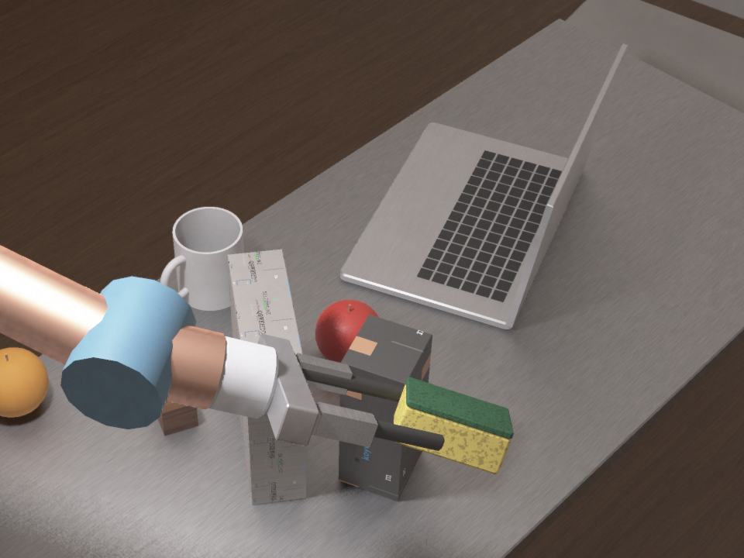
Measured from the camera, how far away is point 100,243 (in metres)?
2.86

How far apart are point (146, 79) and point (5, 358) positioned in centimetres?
184.7

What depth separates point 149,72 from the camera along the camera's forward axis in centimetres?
328.4

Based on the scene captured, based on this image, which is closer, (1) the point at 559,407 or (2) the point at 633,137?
(1) the point at 559,407

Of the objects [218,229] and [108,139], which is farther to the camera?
[108,139]

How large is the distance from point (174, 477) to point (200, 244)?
326 millimetres

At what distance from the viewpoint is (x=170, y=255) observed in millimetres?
2845

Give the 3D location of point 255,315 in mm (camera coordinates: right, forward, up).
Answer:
(-115, 1368, -36)

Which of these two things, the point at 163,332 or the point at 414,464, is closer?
the point at 163,332

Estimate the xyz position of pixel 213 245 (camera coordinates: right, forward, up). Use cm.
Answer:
(-19.3, 169.8, 4.1)

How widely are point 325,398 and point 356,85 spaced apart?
179.7 centimetres

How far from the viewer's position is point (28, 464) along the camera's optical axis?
4.906 feet

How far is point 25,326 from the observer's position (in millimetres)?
1098

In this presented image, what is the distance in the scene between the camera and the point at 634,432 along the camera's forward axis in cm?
155.3

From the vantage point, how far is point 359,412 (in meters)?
1.13

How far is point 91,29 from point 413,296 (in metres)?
1.98

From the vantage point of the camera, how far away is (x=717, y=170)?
6.163ft

